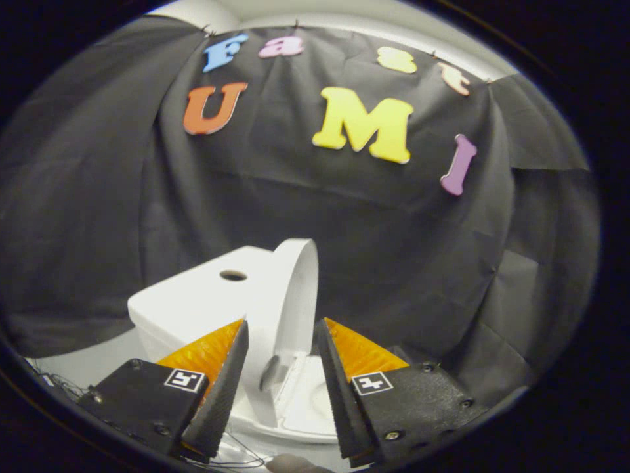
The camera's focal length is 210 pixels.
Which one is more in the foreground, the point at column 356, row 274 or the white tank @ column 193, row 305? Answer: the white tank @ column 193, row 305
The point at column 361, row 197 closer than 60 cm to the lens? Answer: no
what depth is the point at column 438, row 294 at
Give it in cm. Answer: 89.6 cm
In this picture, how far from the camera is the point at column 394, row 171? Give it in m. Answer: 0.794 m
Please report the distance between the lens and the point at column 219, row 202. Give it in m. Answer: 0.933 m
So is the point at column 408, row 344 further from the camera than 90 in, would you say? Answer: no
